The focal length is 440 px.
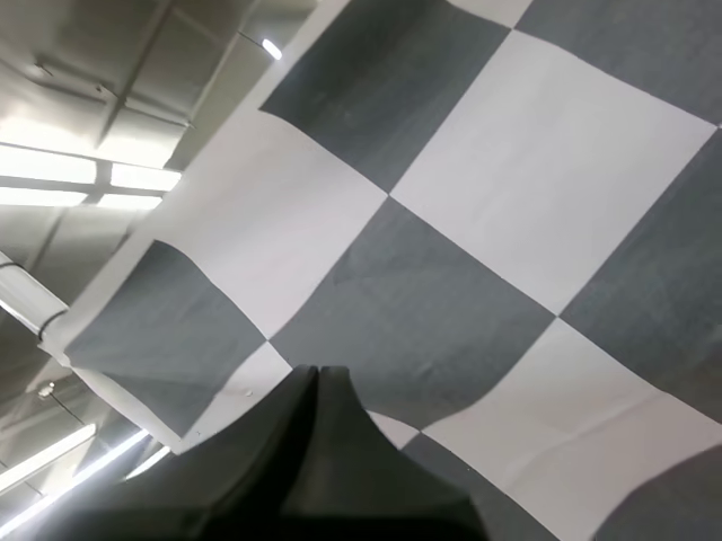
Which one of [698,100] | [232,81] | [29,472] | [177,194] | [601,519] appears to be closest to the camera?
[698,100]

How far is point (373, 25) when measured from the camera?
36.3cm

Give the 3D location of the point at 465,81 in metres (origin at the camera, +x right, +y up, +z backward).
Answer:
(0.075, 0.146, -0.339)

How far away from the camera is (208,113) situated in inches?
107.03

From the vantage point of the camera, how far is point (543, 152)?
0.32 m

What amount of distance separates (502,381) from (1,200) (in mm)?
1864

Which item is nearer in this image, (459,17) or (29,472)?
(459,17)

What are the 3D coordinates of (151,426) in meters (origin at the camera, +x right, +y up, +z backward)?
(-0.207, -0.150, -0.415)

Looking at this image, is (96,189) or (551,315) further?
(96,189)

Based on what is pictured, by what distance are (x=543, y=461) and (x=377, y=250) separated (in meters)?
0.21

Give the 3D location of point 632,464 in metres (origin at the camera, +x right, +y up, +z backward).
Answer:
(0.194, -0.144, -0.320)

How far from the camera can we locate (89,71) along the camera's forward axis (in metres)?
1.90

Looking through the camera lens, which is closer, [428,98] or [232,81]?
[428,98]

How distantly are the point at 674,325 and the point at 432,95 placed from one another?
0.24 m

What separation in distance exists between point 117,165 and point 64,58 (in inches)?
17.72

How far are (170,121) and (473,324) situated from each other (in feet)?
8.74

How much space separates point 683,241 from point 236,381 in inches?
13.94

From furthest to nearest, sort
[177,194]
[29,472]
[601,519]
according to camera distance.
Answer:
1. [29,472]
2. [177,194]
3. [601,519]

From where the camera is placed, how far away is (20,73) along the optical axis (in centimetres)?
167.6

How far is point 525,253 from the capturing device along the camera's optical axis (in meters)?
0.31

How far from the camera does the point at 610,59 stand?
0.989ft

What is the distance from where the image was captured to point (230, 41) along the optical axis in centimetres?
253.3

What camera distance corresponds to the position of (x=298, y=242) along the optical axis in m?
0.37
